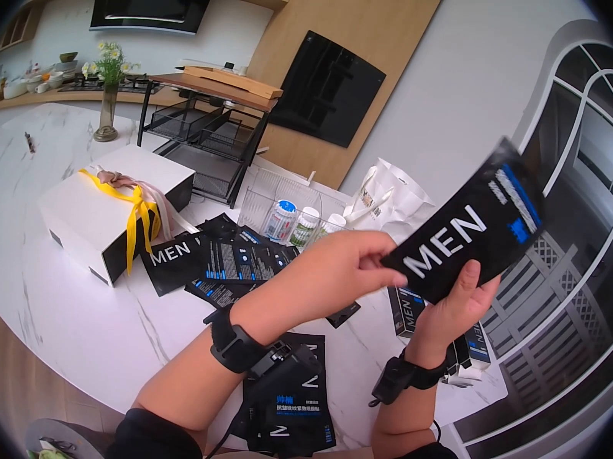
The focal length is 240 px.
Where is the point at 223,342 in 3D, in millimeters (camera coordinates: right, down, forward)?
(-63, 87, 157)

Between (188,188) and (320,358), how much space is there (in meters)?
0.436

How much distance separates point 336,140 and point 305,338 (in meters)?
1.584

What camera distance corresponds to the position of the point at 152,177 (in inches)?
14.65

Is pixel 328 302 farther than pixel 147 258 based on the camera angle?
No

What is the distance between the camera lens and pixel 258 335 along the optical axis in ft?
0.532

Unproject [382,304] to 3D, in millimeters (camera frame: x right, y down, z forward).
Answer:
(185, 181, 531)

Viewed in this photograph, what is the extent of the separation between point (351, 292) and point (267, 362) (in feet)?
0.302

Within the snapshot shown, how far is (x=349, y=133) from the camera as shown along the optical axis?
157.5 centimetres

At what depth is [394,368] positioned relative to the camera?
20.5cm

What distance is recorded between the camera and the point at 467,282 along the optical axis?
16.9cm

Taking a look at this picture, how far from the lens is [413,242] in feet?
0.603

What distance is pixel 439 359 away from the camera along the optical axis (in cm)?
20.5

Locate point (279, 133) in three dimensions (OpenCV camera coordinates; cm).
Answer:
(-16.4, -58.9, 135.2)

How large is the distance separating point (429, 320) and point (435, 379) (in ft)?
0.321

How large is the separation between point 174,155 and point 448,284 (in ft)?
2.514

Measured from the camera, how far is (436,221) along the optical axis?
165mm

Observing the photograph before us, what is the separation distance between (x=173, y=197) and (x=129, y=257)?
0.154 metres

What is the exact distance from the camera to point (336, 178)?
68.23 inches
